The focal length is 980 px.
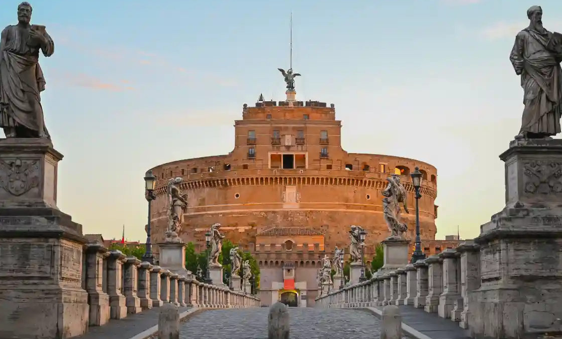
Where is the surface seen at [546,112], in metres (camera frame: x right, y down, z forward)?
(3.82, -0.82, 14.03)

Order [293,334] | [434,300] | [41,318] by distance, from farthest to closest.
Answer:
[434,300], [293,334], [41,318]

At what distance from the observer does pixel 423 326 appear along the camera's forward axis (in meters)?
16.8

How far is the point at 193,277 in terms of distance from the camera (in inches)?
1341

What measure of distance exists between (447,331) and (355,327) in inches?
138

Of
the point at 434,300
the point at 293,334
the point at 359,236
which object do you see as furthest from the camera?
the point at 359,236

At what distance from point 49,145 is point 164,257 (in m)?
20.8

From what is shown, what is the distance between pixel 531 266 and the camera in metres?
13.4

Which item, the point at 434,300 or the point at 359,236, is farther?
the point at 359,236

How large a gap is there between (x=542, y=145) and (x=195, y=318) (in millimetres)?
11060

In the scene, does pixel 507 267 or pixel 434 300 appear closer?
pixel 507 267

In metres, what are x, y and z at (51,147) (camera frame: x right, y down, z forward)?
(-3.26, -0.31, 13.88)

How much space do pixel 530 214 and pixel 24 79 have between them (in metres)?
7.42

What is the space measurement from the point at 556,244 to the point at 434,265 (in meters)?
6.78

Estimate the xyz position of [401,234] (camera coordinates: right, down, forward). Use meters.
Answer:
(4.11, 2.22, 33.22)

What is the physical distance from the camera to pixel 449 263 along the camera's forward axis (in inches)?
717

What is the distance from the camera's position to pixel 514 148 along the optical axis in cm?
1380

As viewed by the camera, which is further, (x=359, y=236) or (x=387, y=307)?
(x=359, y=236)

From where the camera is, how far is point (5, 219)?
13.5 m

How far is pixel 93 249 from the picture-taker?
52.3 feet

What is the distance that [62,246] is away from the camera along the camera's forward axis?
13.6 m

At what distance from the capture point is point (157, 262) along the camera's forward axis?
3988 cm

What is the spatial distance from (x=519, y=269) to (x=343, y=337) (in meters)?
3.68
